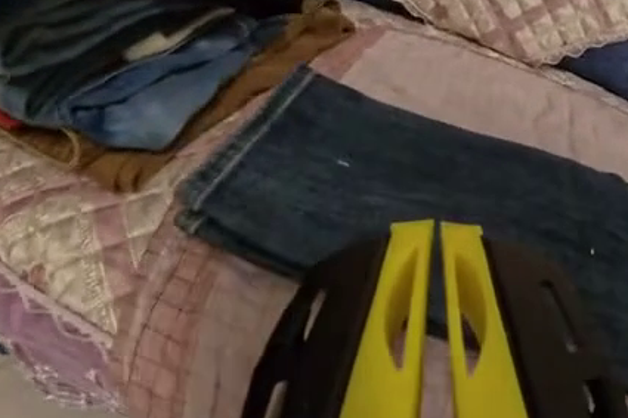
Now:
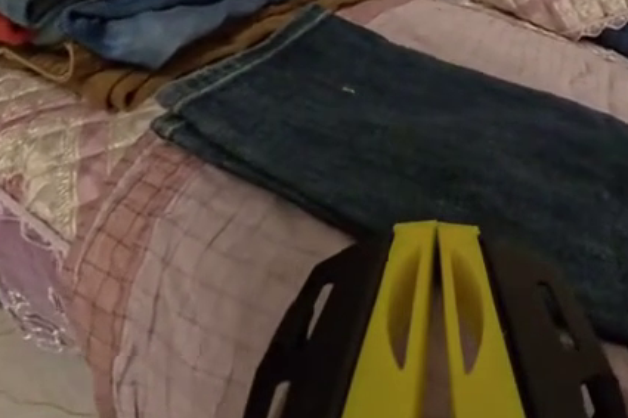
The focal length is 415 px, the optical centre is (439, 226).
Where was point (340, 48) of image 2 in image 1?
[329, 113]
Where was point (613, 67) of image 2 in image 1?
[572, 96]
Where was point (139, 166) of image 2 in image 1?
[167, 259]
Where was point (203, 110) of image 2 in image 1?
[219, 203]
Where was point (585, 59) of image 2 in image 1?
[547, 91]
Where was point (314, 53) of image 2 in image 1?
[306, 123]
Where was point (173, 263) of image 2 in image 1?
[226, 355]
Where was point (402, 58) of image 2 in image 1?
[386, 119]
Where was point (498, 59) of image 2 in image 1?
[469, 105]
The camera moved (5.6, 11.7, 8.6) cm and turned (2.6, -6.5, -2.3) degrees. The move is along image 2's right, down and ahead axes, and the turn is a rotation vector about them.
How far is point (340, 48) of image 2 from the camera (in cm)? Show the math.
Same point in image 1: (329, 113)
Lens distortion: too large to triangulate
Estimated depth ≈ 61.5 cm
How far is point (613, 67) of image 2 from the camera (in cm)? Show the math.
Same point in image 1: (572, 96)
Lens distortion: too large to triangulate
Estimated depth ≈ 100.6 cm
